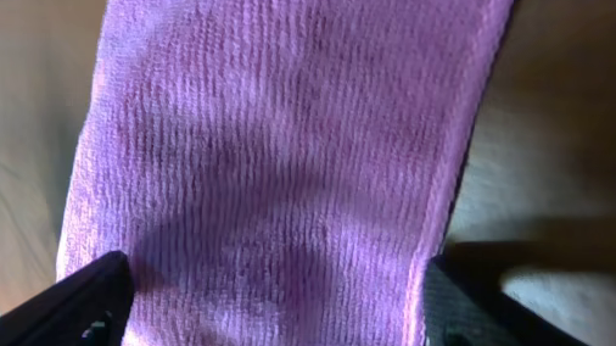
gripper-frame in-plane gripper move to the cloth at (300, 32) = 0.01 meters to the right, 0.06 meters up
remaining end effector advance to the cloth = 0.02 meters
